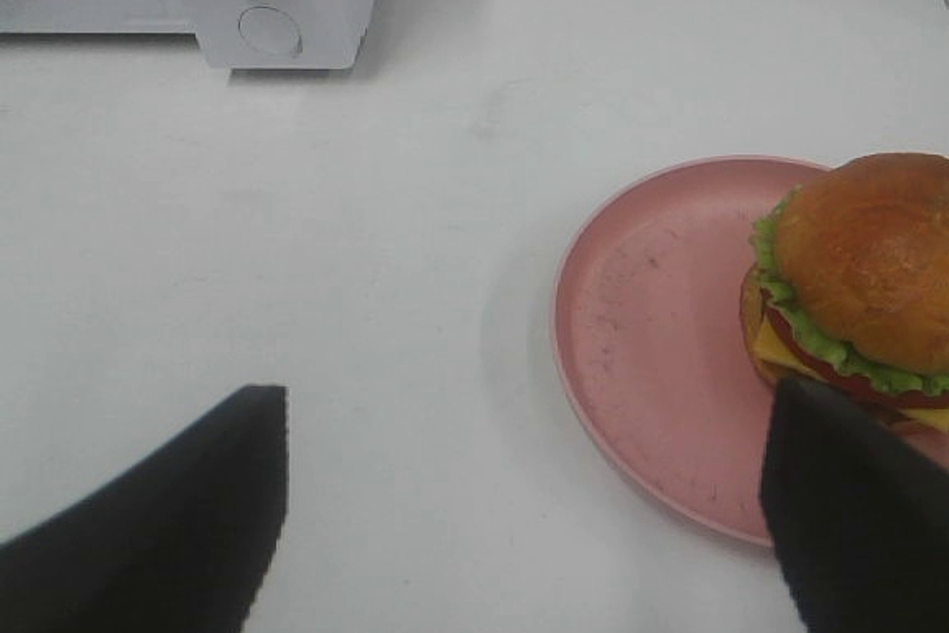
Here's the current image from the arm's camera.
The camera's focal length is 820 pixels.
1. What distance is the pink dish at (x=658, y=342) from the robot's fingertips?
about 28.7 centimetres
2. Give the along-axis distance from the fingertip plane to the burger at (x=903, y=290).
about 16.6 centimetres
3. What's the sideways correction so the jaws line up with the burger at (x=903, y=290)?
13.9 centimetres to the right
